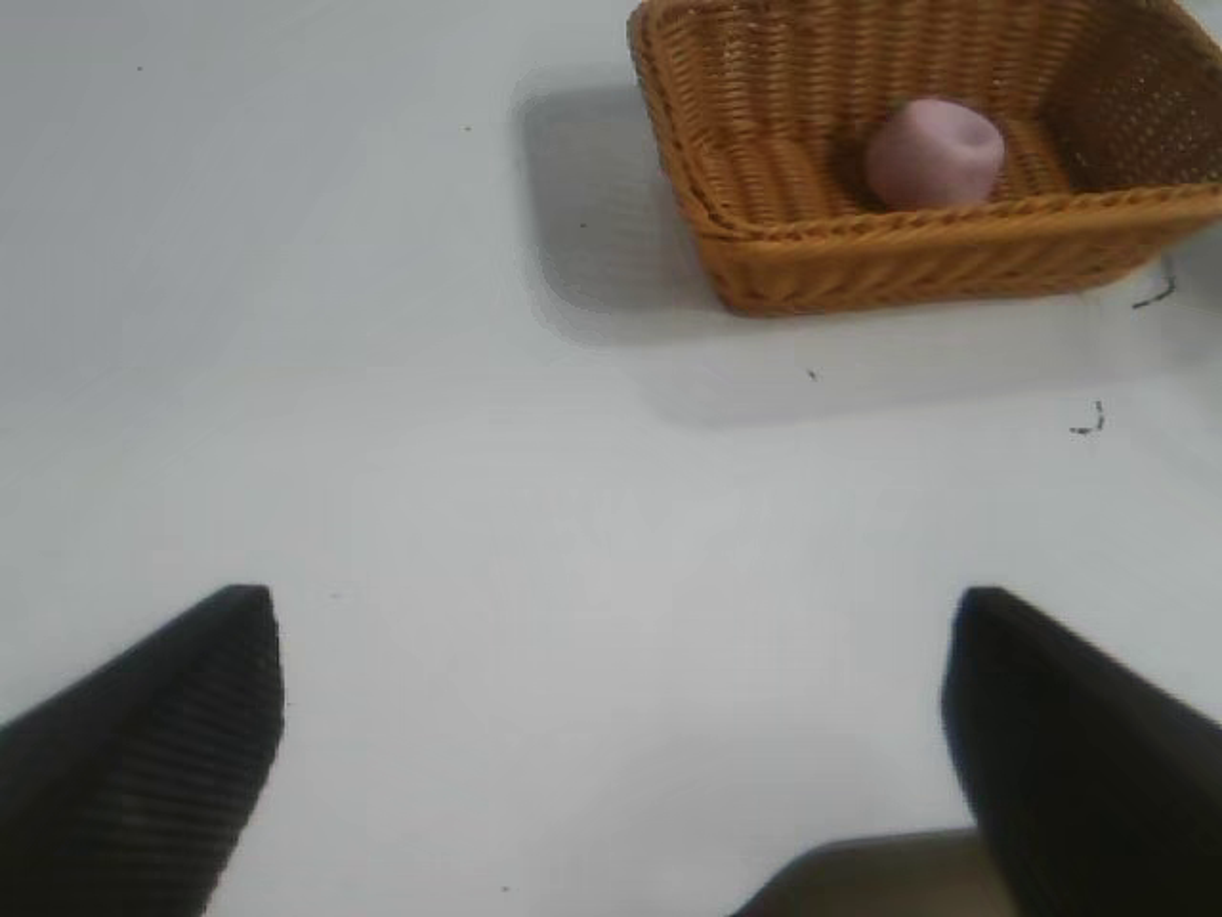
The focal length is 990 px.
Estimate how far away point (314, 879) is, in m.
0.301
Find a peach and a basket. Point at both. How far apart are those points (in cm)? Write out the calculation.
Peach: at (932, 155), depth ≈ 44.1 cm
Basket: at (917, 268), depth ≈ 40.5 cm
Offset in the image plane ≈ 5.9 cm
Depth offset = 44.1 - 40.5 = 3.6 cm
Total distance = sqrt(offset in the image plane^2 + depth offset^2) = sqrt(5.9^2 + 3.6^2) = 6.9 cm
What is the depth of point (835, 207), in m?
0.478
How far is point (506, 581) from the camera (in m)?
0.362
